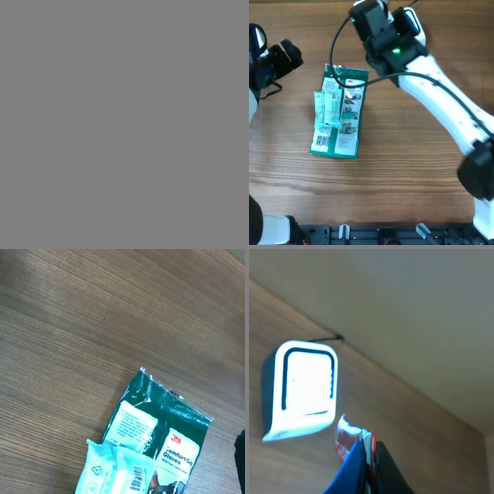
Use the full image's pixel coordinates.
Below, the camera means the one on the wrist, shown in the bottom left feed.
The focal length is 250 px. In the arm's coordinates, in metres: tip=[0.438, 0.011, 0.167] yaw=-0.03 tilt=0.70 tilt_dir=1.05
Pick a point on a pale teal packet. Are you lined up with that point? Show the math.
Pale teal packet: at (110, 475)
Spot straight below the gripper: (45, 413)
Gap right in the image ≈ 0.063 m
Gap up in the image ≈ -0.060 m
Image right, in the arm's axes = (cos(yaw), sin(yaw)) = (cos(-0.03), sin(-0.03)) = (1.000, -0.030)
Image up, in the arm's axes = (-sin(yaw), cos(yaw)) = (0.030, 1.000)
Move = gap right * image right + gap up * image up = 0.063 * (1.000, -0.030) + (-0.060) * (0.030, 1.000) = (0.061, -0.062) m
New position = tip + move = (0.438, 0.011) + (0.061, -0.062) = (0.499, -0.051) m
Length of the move = sqrt(0.061^2 + (-0.062)^2) = 0.087 m
Lined up (within 0.02 m)? 0.087 >= 0.02, so no
